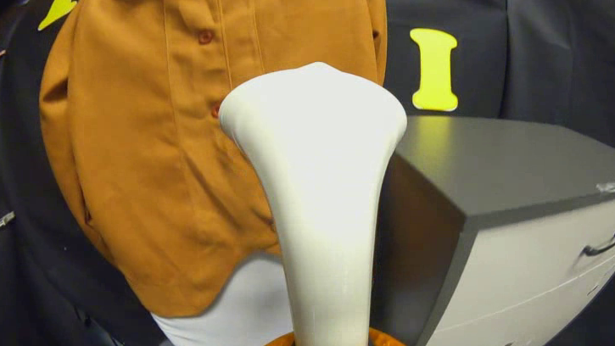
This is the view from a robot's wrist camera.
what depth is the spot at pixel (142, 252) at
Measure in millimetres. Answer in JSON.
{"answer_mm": 284}
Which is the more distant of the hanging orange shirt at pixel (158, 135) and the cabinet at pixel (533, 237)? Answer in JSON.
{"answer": "hanging orange shirt"}
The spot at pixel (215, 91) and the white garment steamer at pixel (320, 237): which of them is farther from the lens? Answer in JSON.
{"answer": "spot at pixel (215, 91)"}
